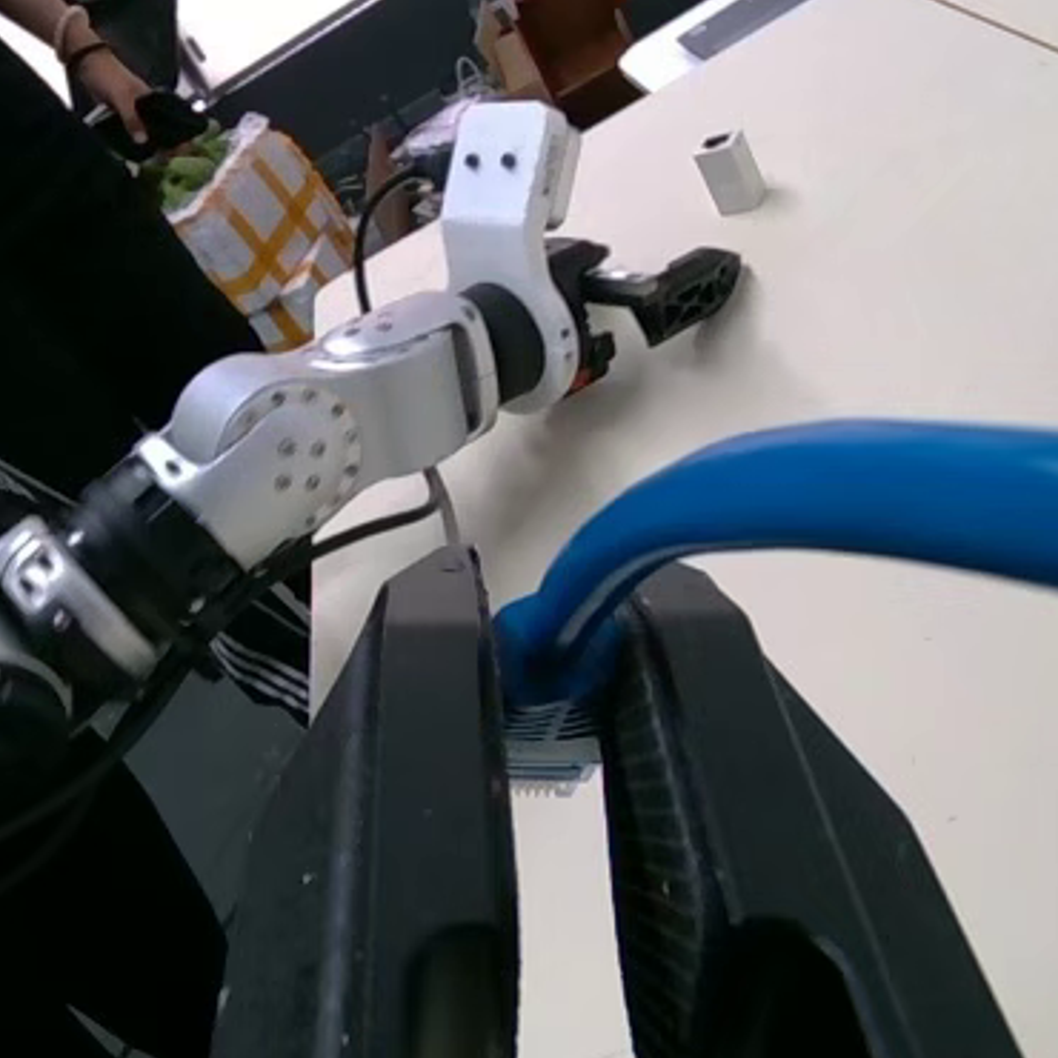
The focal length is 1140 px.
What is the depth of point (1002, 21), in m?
0.542
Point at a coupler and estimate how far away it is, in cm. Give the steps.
Location: (733, 170)
Edge pixels: (713, 134), (747, 210)
Apparent span = sqrt((747 - 713)^2 + (210 - 134)^2) = 83 px
Physical span ≈ 3.9 cm
Depth = focal length * physical span / apparent span = 1140 * 3.9 / 83 = 53.6 cm
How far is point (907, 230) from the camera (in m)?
0.460
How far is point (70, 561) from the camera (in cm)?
36.0
